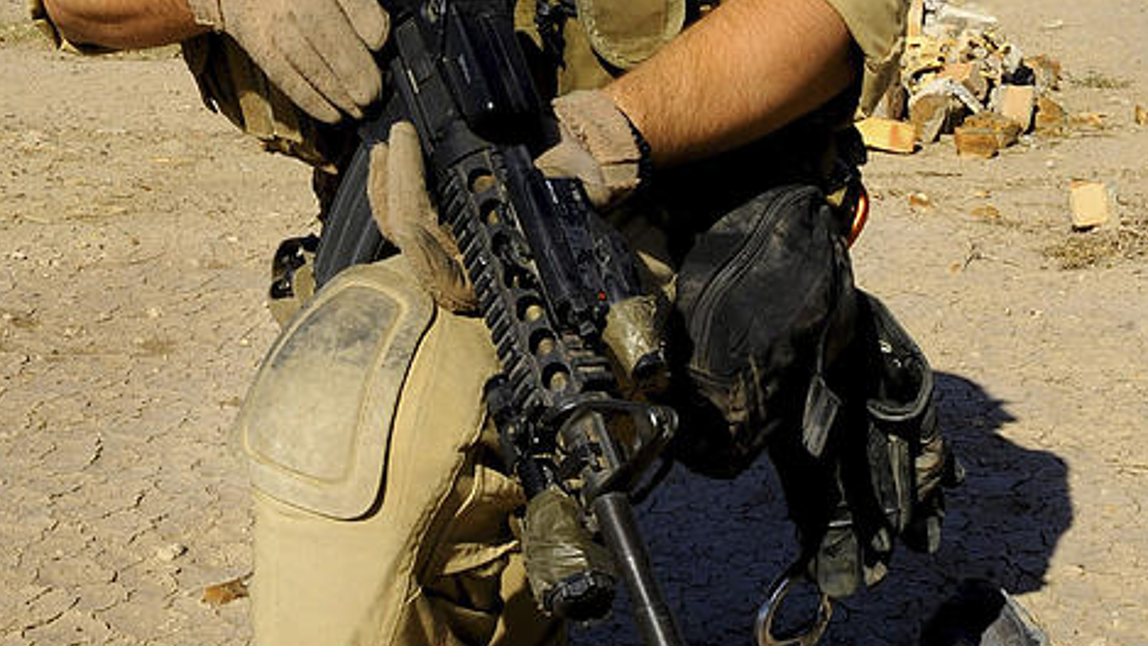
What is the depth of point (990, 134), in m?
7.434
